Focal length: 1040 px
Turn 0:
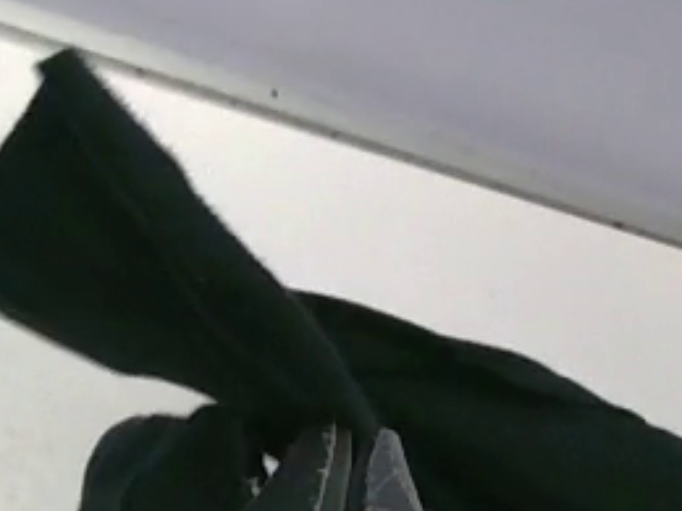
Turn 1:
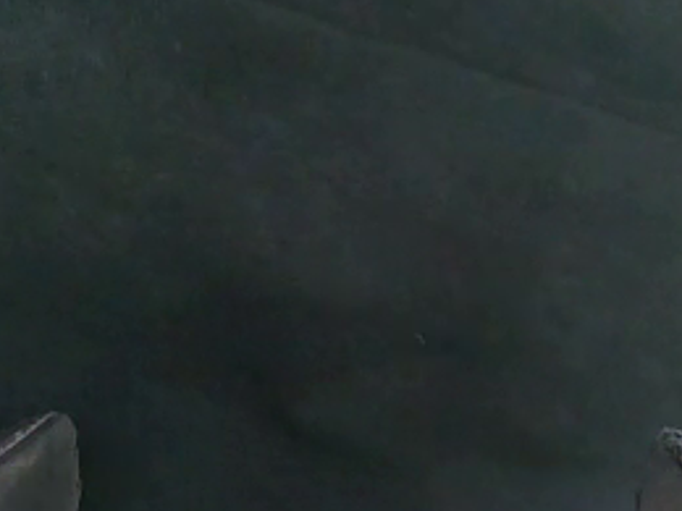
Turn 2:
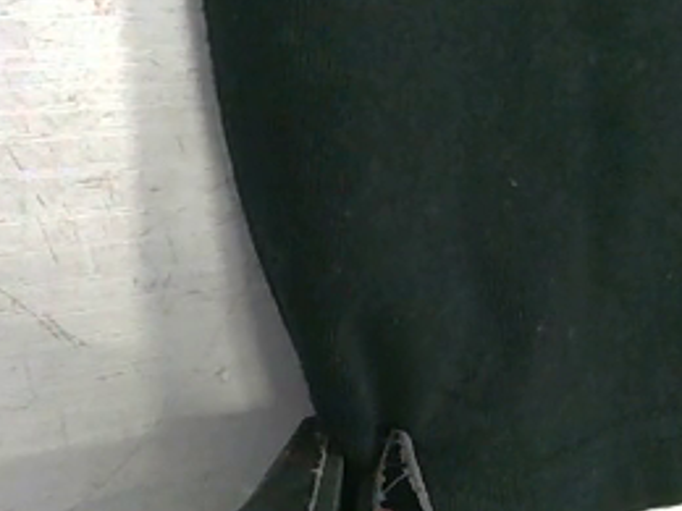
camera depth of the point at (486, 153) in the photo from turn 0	80.9 centimetres
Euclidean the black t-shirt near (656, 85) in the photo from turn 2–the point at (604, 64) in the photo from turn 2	1.3 centimetres
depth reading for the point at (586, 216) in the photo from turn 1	16.3 centimetres
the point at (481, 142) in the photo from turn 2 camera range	14.7 centimetres
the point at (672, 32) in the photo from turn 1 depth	15.6 centimetres
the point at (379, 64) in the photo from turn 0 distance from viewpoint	73.3 centimetres
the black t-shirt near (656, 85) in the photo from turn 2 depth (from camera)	16.3 centimetres
